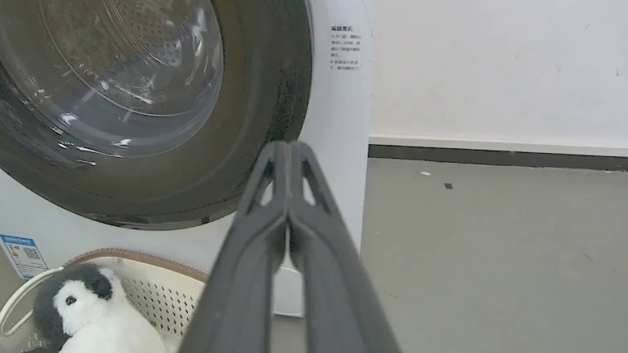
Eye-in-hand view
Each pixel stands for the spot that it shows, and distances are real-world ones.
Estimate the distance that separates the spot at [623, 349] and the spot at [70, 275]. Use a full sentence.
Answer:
The Euclidean distance from the spot at [623, 349] to the spot at [70, 275] measures 83.1 centimeters.
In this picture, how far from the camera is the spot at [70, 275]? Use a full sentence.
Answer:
Measured from the camera, the spot at [70, 275] is 54.0 centimeters away.
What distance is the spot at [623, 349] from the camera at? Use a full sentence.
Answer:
The spot at [623, 349] lies at roughly 65.6 centimeters from the camera.
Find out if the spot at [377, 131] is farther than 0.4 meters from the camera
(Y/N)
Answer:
Y
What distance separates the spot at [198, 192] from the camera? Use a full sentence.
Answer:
Looking through the camera, the spot at [198, 192] is about 48.7 centimeters away.
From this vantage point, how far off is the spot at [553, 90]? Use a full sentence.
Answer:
The camera sees the spot at [553, 90] at a depth of 92.2 centimeters.
